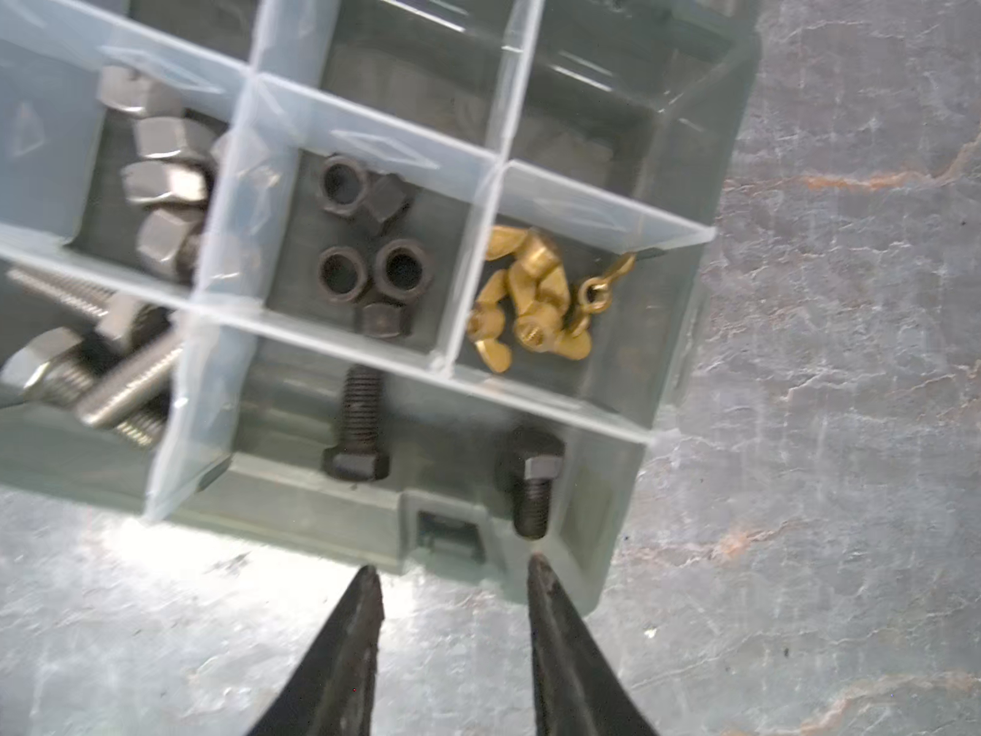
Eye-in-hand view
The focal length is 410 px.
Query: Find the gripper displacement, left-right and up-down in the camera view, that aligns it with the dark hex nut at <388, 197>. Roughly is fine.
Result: 0.03 meters to the left, 0.07 meters up.
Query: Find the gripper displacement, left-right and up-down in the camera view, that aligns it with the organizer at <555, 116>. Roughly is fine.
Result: 0.04 meters to the right, 0.09 meters up.
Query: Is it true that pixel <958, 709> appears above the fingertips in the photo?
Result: No.
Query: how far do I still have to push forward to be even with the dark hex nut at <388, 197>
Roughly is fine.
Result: 0.10 meters.
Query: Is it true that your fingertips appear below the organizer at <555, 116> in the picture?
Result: Yes.
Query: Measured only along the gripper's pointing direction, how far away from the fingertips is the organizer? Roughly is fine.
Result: 0.14 meters.
